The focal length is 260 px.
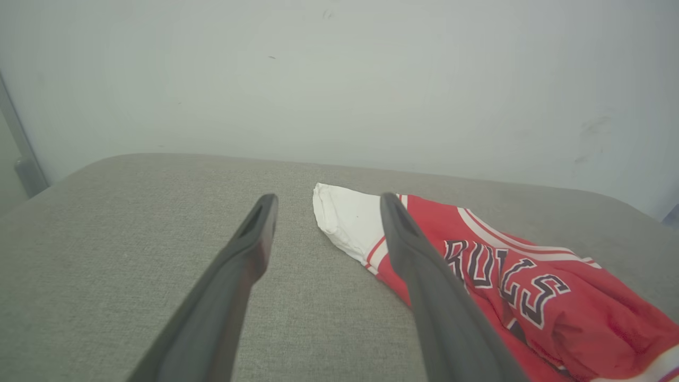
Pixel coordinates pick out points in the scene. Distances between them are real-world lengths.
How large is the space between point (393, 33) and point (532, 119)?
1.377 ft

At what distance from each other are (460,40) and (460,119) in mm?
176

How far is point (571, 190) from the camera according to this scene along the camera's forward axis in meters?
0.547

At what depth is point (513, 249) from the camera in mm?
288

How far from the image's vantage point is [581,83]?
0.598 m

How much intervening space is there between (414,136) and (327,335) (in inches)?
21.05

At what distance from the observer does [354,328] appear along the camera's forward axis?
0.702 feet

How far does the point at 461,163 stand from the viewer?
68.8 centimetres

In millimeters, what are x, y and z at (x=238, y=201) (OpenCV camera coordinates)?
(-131, 26, 342)

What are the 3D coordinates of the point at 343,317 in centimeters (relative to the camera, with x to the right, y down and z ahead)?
(0.5, 11.6, 22.0)

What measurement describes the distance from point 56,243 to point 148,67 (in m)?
0.431

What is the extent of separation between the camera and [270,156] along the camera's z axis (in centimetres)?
64.7

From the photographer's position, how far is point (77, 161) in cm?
63.3

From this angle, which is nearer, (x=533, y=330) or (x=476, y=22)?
(x=533, y=330)

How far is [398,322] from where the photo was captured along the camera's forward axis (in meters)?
0.222

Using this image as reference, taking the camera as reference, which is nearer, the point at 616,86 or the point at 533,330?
the point at 533,330

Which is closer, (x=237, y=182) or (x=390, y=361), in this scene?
(x=390, y=361)

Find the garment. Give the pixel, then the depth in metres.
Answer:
(557,318), 0.179 metres
